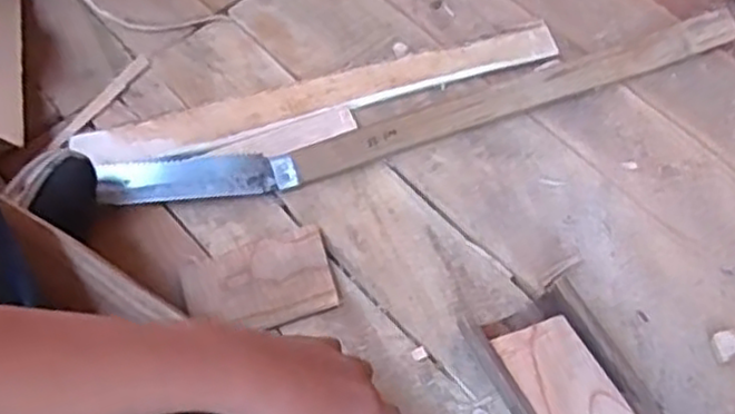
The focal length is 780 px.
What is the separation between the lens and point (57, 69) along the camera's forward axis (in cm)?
76.0

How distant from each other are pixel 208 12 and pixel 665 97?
43.7 cm

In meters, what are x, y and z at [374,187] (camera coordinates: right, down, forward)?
(0.007, -0.016, 0.670)

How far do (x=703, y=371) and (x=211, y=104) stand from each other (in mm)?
471

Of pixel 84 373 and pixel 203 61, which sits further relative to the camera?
pixel 203 61

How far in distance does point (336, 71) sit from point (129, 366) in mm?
398

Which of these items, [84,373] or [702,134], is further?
[702,134]

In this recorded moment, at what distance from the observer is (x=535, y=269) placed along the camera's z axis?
62.0 cm

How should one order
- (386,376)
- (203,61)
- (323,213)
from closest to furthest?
(386,376) → (323,213) → (203,61)

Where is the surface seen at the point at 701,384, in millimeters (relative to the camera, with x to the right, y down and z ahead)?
(251, 133, 567)

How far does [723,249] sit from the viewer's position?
62.2 cm

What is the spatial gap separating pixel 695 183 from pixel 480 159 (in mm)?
184

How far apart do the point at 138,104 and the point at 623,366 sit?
19.08 inches

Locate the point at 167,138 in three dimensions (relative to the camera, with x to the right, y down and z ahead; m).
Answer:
(-0.174, -0.059, 0.694)

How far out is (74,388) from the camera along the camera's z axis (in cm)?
37.0

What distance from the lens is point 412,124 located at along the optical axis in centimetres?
68.5

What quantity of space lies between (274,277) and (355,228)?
0.080 m

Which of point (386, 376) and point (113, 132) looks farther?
point (113, 132)

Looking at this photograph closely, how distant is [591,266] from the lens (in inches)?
24.32

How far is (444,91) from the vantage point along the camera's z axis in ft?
2.301

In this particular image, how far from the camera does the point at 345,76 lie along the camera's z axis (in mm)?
712

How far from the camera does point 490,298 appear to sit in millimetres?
615

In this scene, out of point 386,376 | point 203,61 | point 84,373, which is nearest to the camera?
point 84,373
